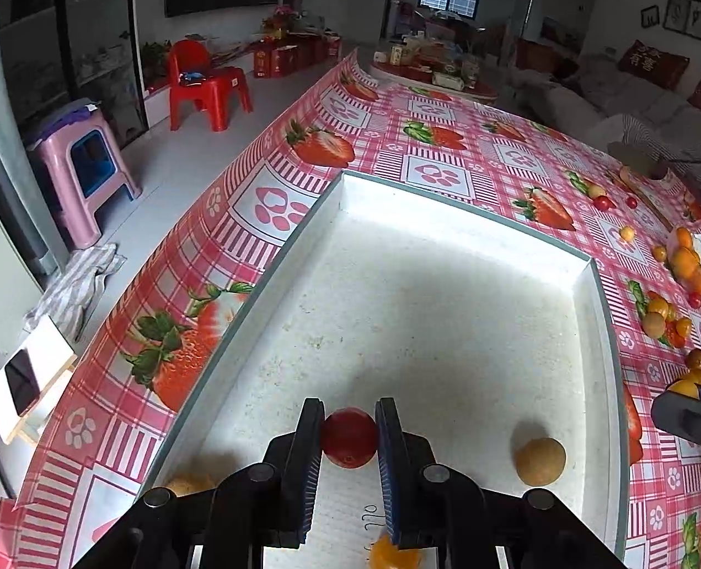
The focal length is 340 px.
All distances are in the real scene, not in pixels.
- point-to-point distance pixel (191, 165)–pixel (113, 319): 59.5 inches
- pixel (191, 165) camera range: 54.1 inches
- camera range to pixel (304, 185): 11.2 inches
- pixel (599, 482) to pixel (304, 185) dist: 11.9 inches
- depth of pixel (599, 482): 4.8 inches
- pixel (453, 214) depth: 9.4 inches
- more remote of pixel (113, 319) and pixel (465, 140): pixel (465, 140)
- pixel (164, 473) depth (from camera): 4.0 inches
